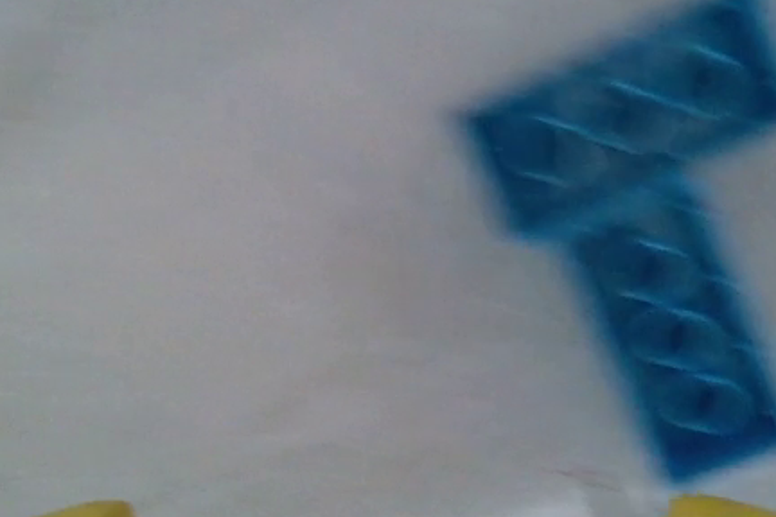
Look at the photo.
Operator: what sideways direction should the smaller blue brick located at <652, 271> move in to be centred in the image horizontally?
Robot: left
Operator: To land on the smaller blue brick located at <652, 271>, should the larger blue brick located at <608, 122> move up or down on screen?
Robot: down
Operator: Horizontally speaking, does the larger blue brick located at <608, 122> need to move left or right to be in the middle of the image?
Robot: left
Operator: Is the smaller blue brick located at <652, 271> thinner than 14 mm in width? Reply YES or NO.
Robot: NO
